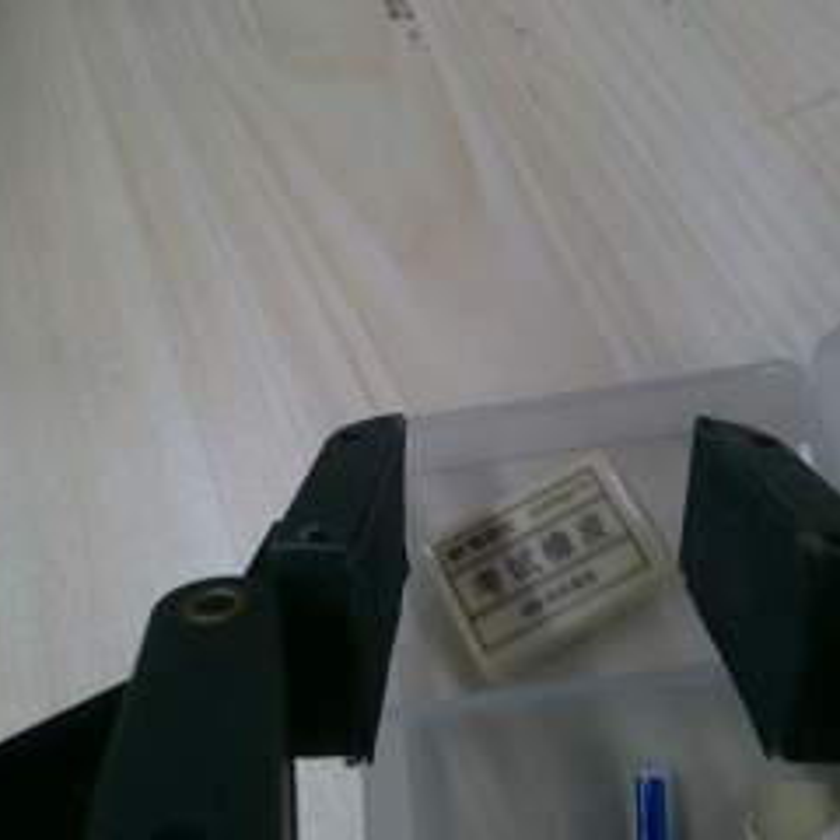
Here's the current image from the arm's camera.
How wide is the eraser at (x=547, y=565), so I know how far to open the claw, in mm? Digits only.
20
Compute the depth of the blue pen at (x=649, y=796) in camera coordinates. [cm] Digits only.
10.4
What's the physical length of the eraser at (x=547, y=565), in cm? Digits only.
3.1
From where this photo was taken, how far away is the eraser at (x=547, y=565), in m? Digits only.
0.114
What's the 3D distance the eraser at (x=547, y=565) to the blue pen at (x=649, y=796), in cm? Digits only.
3.4
